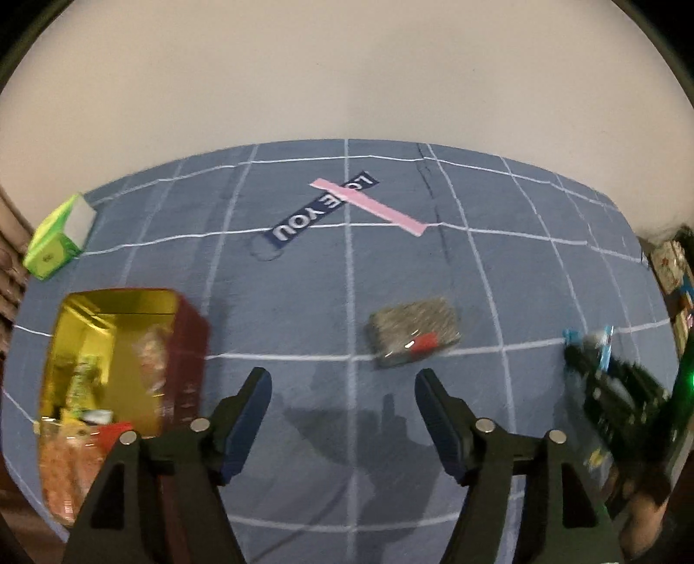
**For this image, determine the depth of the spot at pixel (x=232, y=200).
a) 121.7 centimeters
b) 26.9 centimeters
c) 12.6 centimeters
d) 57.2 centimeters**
b) 26.9 centimeters

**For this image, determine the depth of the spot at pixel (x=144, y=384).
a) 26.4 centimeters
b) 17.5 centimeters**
b) 17.5 centimeters

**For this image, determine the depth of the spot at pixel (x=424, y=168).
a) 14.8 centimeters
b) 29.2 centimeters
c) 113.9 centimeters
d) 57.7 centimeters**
b) 29.2 centimeters

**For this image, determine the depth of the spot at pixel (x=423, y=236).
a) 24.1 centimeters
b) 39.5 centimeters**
a) 24.1 centimeters

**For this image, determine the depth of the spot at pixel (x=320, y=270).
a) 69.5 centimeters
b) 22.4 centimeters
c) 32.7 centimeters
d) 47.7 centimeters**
b) 22.4 centimeters

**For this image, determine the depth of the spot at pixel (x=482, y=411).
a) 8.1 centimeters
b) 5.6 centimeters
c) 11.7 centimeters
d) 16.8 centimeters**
d) 16.8 centimeters

